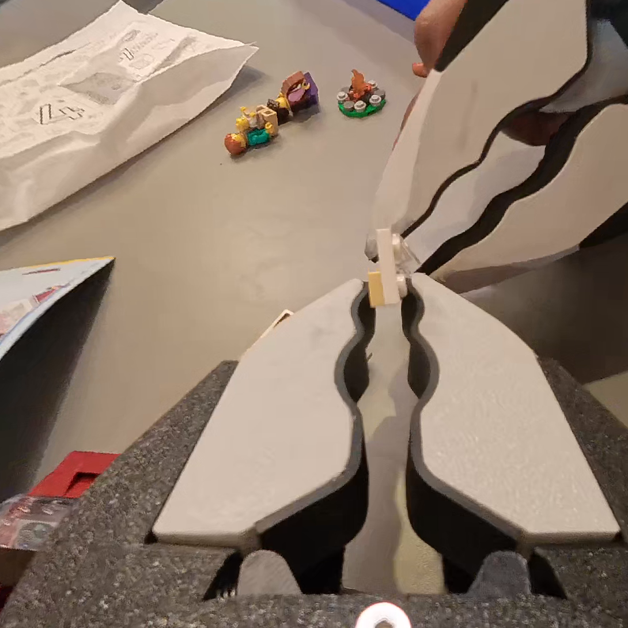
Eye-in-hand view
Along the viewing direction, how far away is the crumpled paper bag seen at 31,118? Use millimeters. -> roughly 377 mm
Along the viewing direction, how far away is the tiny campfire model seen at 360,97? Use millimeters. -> roughly 309 mm
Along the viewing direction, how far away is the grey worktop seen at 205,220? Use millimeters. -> roughly 284 mm
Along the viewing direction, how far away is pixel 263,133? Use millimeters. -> roughly 307 mm
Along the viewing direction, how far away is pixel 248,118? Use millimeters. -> roughly 301 mm
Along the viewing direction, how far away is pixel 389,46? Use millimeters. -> roughly 353 mm
